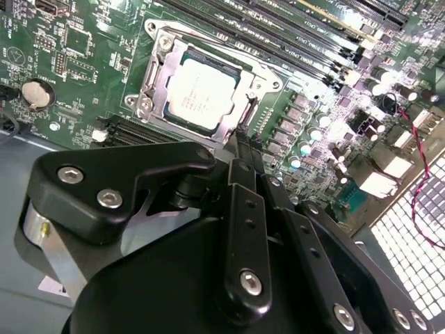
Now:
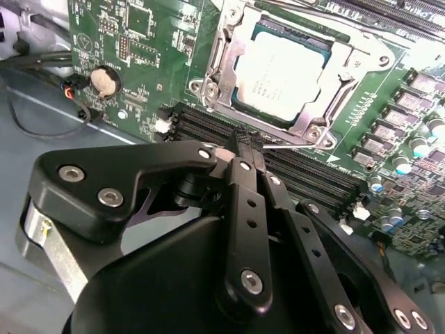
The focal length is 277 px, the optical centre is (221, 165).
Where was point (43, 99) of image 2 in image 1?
out of view
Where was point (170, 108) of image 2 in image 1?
[106, 120]
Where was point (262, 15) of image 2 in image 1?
[188, 46]
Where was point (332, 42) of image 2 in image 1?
[240, 70]
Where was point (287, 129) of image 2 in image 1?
[210, 136]
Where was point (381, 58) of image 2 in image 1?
[274, 83]
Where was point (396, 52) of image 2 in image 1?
[283, 79]
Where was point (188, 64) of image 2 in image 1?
[124, 81]
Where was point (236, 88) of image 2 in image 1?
[167, 103]
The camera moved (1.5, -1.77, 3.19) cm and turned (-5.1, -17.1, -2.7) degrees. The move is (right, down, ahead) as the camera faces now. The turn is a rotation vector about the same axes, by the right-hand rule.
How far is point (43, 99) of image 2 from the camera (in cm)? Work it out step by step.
Same point in image 1: out of view, so can't triangulate
Depth by eye ≈ 23.0 cm
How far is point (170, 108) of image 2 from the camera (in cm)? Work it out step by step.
Same point in image 1: (106, 120)
Lens distortion: small
Corrected for the turn = (106, 120) rotated by (5.1, 17.1, 2.7) degrees = (196, 95)
Disparity in x = 196 - 170 = 26 px
Pixels from centre = 196 - 221 = -25 px
Depth = (focal length × move right - pixels from centre × move ahead) / disparity = (277 × 1.5 - (-25) × 3.19) / 26 = (415.5 - (-79.75)) / 26 = 495.25 / 26 = 19.0 cm
